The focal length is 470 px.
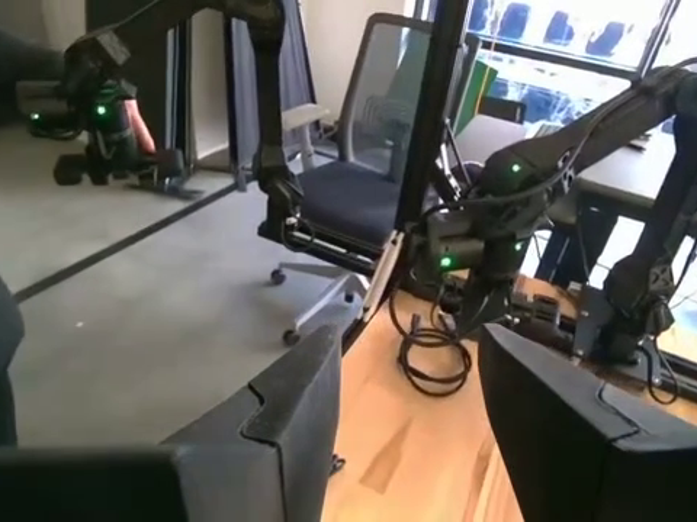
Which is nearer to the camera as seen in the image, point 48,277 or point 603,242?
point 603,242

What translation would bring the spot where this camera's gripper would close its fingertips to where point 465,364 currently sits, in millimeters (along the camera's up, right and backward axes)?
(-132, 154, -565)

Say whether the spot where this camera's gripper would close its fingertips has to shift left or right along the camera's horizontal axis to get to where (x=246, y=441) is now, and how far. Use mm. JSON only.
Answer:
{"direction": "left", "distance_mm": 28}

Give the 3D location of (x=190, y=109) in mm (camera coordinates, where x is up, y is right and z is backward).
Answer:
(923, -954, -2899)

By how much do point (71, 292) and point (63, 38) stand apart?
85.84 inches

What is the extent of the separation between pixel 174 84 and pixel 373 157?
4.536 ft

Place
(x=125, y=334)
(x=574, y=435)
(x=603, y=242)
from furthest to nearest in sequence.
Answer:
(x=125, y=334) > (x=603, y=242) > (x=574, y=435)

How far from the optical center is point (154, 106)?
2.71 metres

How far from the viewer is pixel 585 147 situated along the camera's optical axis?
0.47 metres

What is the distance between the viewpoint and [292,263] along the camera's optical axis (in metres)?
2.27

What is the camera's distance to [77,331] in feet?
6.01

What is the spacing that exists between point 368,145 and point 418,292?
1.29 m

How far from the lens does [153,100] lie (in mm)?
2695

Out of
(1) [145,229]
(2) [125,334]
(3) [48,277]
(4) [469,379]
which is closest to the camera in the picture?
(4) [469,379]

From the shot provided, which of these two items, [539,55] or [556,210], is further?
[539,55]

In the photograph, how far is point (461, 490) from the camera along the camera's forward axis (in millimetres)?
517

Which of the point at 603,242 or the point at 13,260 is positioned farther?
the point at 13,260

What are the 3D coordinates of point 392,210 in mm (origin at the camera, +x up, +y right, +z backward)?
(181, 162, -1692)

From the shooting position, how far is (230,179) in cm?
309.0

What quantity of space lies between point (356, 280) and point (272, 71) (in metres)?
1.46

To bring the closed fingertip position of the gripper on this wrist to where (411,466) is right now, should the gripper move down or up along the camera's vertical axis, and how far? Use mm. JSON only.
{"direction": "down", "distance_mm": 218}

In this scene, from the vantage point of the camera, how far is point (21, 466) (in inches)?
1.38

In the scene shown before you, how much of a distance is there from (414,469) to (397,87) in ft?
5.08

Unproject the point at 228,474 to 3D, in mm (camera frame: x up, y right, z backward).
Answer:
(-19, -11, -42)

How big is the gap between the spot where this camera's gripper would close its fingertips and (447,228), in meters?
0.40

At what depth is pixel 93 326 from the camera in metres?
1.85

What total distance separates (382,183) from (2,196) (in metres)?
2.15
